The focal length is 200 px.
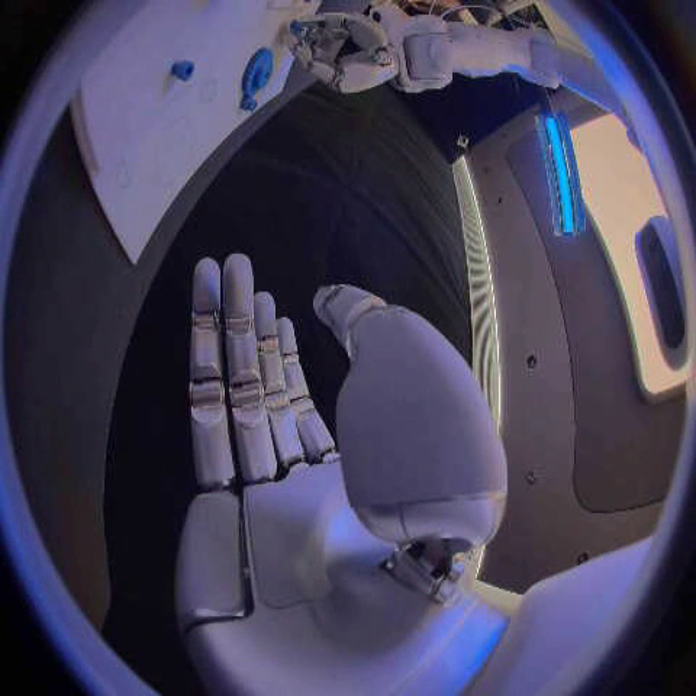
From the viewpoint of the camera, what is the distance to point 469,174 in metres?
2.22

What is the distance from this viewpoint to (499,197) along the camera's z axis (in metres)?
1.78

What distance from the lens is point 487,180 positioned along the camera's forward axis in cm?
195.0
